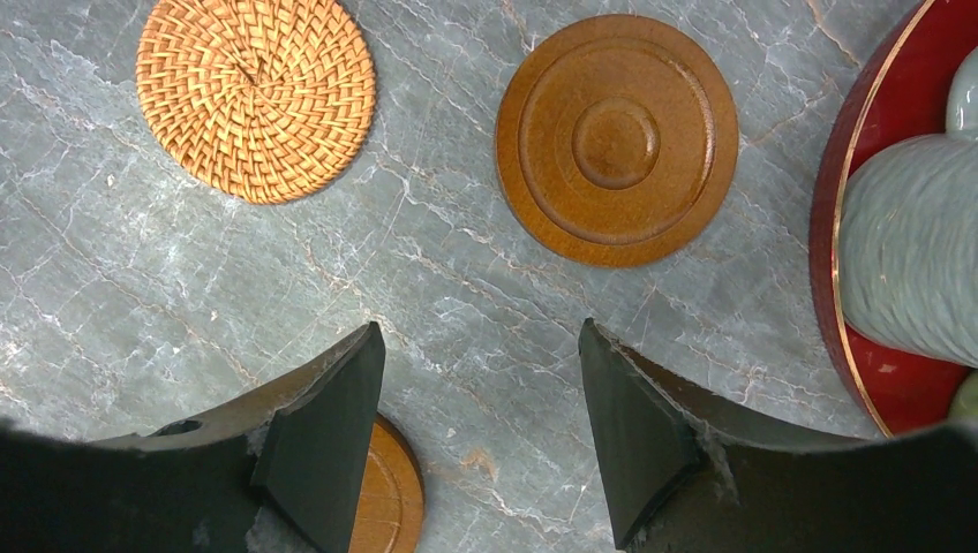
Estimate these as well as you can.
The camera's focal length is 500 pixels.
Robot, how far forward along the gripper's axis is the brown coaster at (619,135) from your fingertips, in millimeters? About 109mm along the axis.
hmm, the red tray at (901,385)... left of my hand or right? Looks like right.
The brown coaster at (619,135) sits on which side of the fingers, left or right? Right, I think.
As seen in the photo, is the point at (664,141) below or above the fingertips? In the photo, the point at (664,141) is above the fingertips.
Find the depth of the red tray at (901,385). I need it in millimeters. Depth: 250mm.
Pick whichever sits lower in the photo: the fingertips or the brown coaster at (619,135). The fingertips are lower in the photo.
